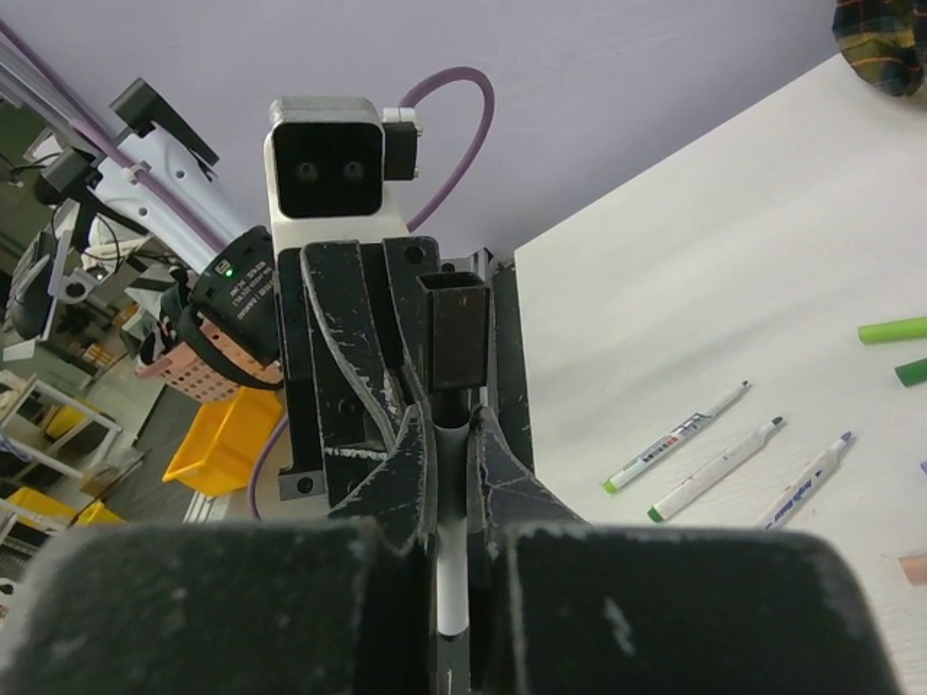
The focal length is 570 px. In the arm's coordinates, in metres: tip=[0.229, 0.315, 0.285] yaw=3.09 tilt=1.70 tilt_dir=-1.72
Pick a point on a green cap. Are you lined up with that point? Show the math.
Green cap: at (913, 372)
Spot straight below the gripper: (761, 692)
Gap right in the image ≈ 0.154 m
Gap up in the image ≈ 0.147 m
Image right, in the arm's axes = (cos(yaw), sin(yaw)) = (cos(3.09), sin(3.09)) = (-0.999, 0.052)
Image up, in the arm's axes = (-sin(yaw), cos(yaw)) = (-0.052, -0.999)
Move = gap right * image right + gap up * image up = 0.154 * (-0.999, 0.052) + 0.147 * (-0.052, -0.999) = (-0.161, -0.139) m
New position = tip + move = (0.229, 0.315) + (-0.161, -0.139) = (0.068, 0.176) m
Distance to move = sqrt((-0.161)^2 + (-0.139)^2) = 0.213 m
Lined up (within 0.02 m)? 0.213 >= 0.02, so no
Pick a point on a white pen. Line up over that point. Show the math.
White pen: at (735, 455)
Spot straight below the gripper: (761, 692)
Gap right in the image ≈ 0.038 m (measured parallel to the ground, though from here the point appears left of the landing spot)
Gap up in the image ≈ 0.139 m
Image right, in the arm's axes = (cos(yaw), sin(yaw)) = (cos(3.09), sin(3.09)) = (-0.999, 0.052)
Image up, in the arm's axes = (-sin(yaw), cos(yaw)) = (-0.052, -0.999)
Move = gap right * image right + gap up * image up = 0.038 * (-0.999, 0.052) + 0.139 * (-0.052, -0.999) = (-0.045, -0.137) m
New position = tip + move = (0.229, 0.315) + (-0.045, -0.137) = (0.184, 0.178) m
Distance to move = sqrt((-0.045)^2 + (-0.137)^2) = 0.144 m
Lined up to begin with (within 0.02 m)? 0.144 >= 0.02, so no
